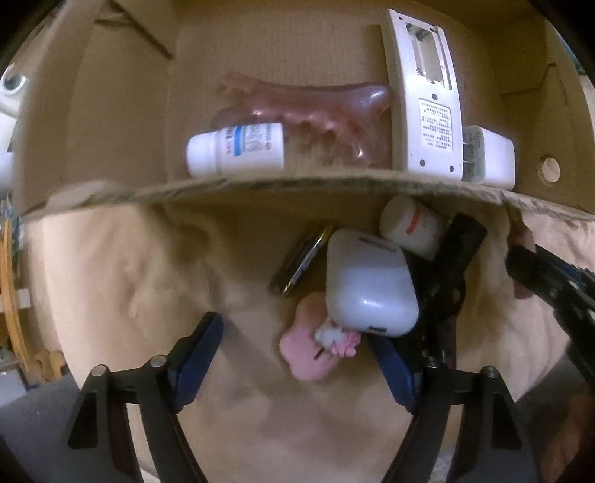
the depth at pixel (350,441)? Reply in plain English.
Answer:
Pixel (350,441) lies at roughly 11.4 cm from the camera.
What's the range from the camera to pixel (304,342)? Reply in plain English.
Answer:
Looking through the camera, pixel (304,342) is about 10.8 cm away.
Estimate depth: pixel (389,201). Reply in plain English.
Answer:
Pixel (389,201) lies at roughly 11.0 cm from the camera.
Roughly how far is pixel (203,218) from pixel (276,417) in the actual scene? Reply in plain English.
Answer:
The Euclidean distance from pixel (203,218) to pixel (276,417) measures 12.3 cm.
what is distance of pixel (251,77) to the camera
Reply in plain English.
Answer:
The estimated depth of pixel (251,77) from the camera is 10.2 cm.
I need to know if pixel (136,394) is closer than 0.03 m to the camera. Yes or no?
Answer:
no
